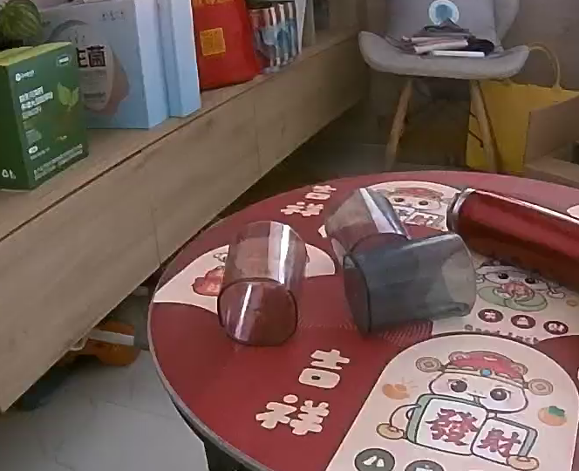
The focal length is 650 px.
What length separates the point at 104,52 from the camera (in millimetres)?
1104

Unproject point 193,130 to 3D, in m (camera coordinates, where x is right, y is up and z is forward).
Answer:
(-0.185, 0.205, 1.242)

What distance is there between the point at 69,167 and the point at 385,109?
152.3cm

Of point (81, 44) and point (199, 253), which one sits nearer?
point (199, 253)

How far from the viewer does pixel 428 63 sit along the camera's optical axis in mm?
1680

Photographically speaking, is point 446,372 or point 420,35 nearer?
point 446,372

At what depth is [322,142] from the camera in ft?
7.005

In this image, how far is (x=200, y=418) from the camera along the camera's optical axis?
43.7 cm

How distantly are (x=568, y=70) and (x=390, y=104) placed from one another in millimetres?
646

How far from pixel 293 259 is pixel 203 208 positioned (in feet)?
2.678

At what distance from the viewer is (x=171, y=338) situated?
1.746ft

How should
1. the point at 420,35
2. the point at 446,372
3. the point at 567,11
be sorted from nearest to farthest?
1. the point at 446,372
2. the point at 420,35
3. the point at 567,11

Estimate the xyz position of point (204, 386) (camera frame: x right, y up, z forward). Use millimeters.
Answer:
(-63, -111, 468)

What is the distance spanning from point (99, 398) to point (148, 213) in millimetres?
369

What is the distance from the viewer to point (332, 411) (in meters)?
0.435

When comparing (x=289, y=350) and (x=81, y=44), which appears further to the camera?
(x=81, y=44)

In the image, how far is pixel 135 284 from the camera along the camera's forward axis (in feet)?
3.697

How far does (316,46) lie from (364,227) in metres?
1.392

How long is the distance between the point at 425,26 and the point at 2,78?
1.237m

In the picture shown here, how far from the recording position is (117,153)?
1049 mm

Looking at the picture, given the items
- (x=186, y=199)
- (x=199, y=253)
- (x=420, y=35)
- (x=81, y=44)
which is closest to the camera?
(x=199, y=253)

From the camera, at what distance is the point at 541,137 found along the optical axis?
5.402ft

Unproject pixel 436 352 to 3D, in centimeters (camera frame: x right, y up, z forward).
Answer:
(11.4, -8.9, 48.9)
